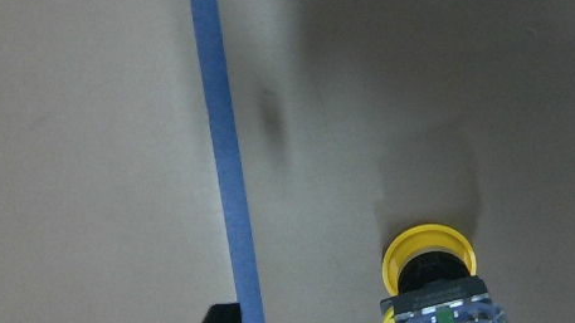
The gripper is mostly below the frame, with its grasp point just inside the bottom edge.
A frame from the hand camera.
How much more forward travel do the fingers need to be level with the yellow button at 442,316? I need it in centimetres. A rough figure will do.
~2 cm
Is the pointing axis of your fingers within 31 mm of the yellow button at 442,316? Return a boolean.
true
